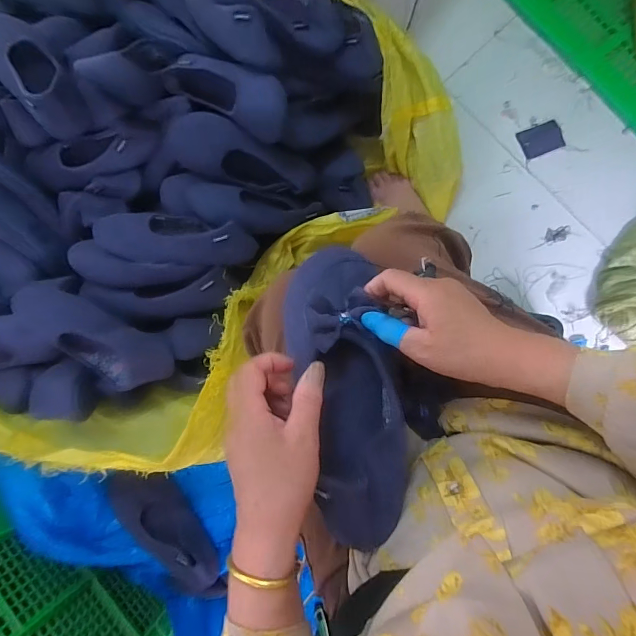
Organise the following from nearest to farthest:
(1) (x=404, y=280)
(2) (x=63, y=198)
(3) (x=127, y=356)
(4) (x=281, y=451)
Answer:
1. (4) (x=281, y=451)
2. (1) (x=404, y=280)
3. (3) (x=127, y=356)
4. (2) (x=63, y=198)

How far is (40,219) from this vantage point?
2.266 feet

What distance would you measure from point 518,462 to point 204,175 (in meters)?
0.63

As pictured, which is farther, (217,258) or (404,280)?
(217,258)

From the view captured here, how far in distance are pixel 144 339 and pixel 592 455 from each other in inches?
23.40

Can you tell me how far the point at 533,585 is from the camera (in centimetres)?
19.3

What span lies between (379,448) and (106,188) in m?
0.66

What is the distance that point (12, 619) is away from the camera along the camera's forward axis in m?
0.64

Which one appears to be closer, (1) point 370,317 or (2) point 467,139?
(1) point 370,317

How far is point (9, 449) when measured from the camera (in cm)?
62.7

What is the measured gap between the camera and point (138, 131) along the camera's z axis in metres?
0.69

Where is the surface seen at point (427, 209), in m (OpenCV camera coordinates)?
(0.223, -0.222, 0.809)

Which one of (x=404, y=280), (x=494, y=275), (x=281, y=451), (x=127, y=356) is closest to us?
(x=281, y=451)

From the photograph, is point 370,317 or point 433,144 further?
point 433,144

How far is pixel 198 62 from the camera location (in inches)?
25.79

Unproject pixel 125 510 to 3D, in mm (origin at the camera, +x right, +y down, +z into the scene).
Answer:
(-346, 347, 716)

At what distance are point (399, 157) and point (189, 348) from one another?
1.791ft

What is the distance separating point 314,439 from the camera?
292 mm

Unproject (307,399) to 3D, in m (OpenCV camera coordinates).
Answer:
(-0.008, 0.063, 0.305)

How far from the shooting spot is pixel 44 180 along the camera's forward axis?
0.70m

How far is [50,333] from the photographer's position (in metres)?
0.61

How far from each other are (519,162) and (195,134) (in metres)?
0.64

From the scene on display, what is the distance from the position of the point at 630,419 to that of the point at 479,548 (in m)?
0.13
